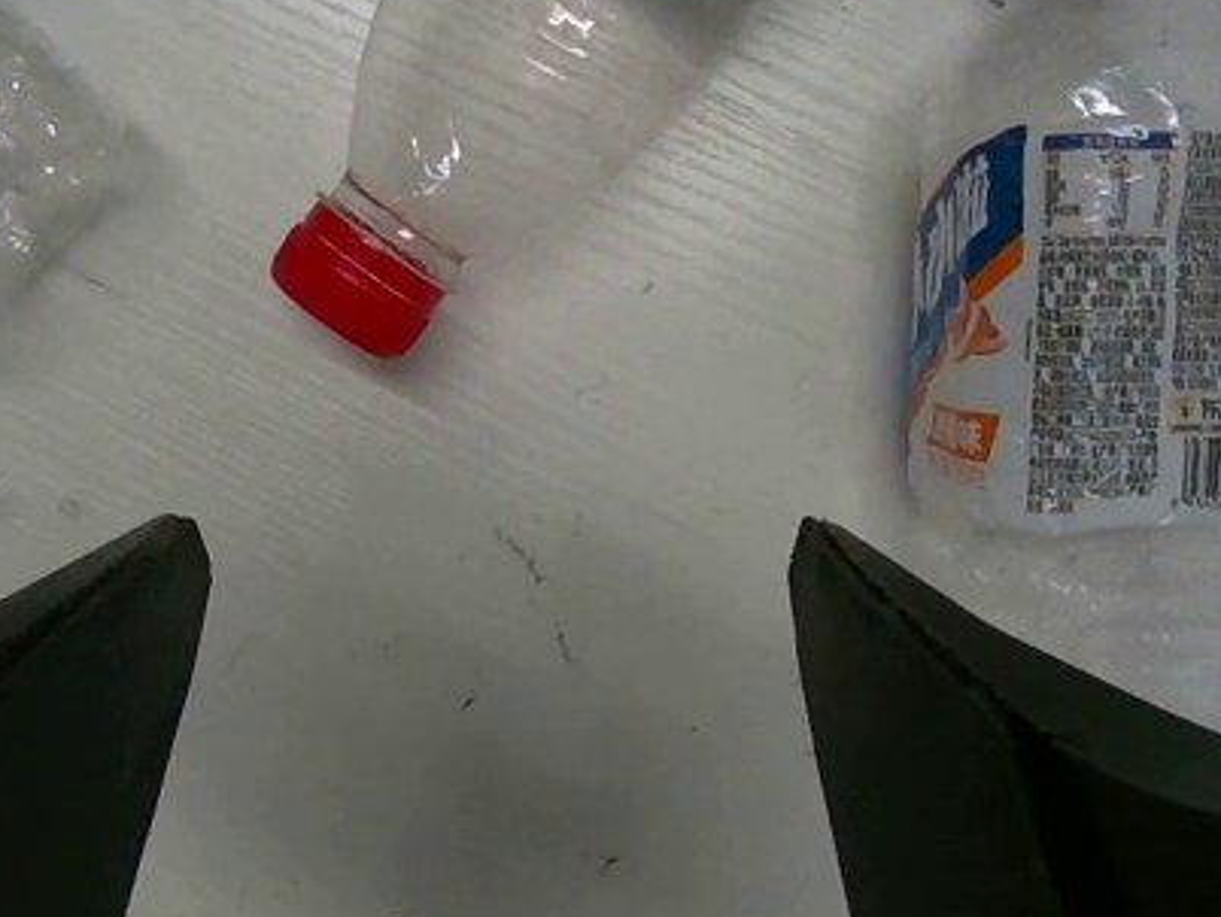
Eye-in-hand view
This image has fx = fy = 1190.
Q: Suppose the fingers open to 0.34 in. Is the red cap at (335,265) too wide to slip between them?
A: yep
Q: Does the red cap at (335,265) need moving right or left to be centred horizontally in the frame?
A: right
